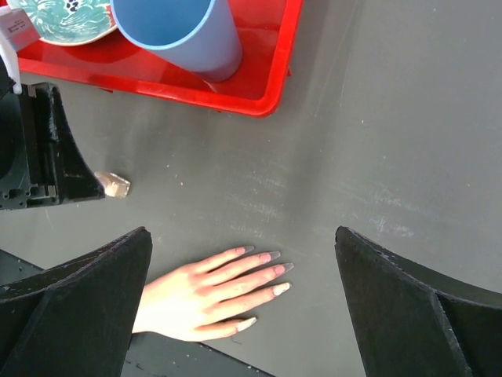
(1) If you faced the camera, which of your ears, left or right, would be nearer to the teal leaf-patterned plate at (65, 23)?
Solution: Right.
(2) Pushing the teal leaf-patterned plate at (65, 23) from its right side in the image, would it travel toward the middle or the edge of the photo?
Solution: The edge.
